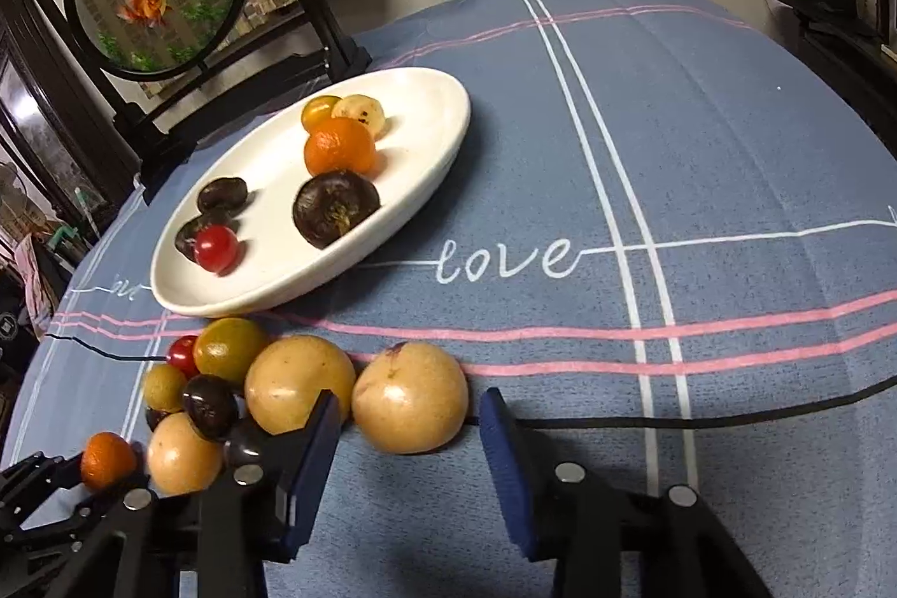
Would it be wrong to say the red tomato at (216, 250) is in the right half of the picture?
yes
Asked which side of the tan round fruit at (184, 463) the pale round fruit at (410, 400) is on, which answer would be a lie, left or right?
left
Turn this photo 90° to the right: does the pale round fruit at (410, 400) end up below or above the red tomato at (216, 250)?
below
